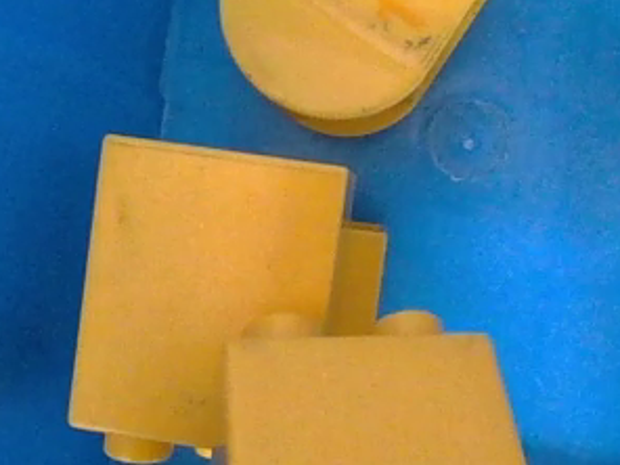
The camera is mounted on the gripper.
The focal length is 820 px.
The camera sees the flat yellow brick at (189, 296) at a depth of 0.101 m.
Of the point at (5, 325) and the point at (386, 139), nearest the camera position is the point at (5, 325).
The image puts the point at (139, 233) at a depth of 0.101 m.
